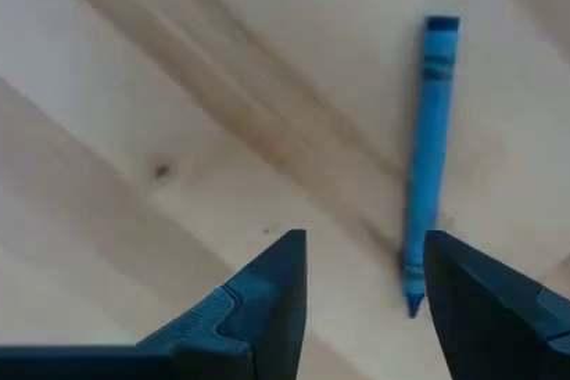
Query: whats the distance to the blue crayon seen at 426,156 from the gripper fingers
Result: 4 centimetres from the fingertips.
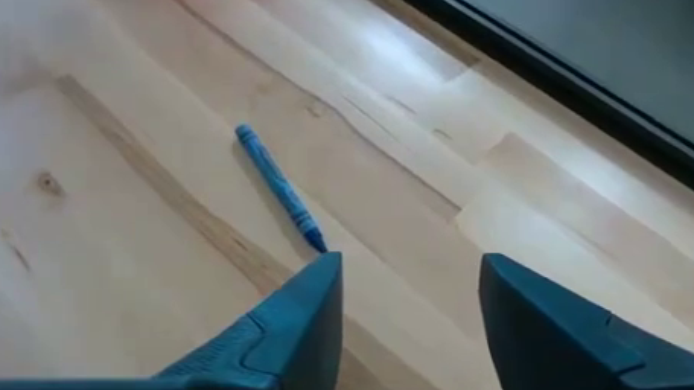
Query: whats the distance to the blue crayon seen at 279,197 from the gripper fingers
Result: 16 centimetres from the fingertips.
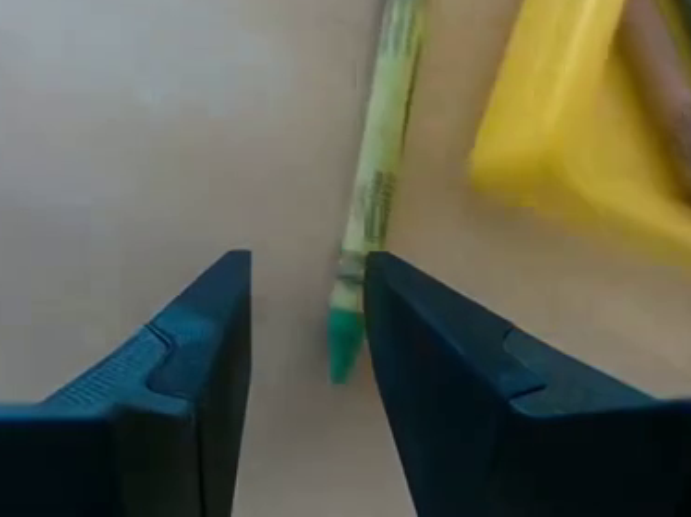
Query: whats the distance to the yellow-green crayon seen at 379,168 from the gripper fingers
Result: 3 centimetres from the fingertips.
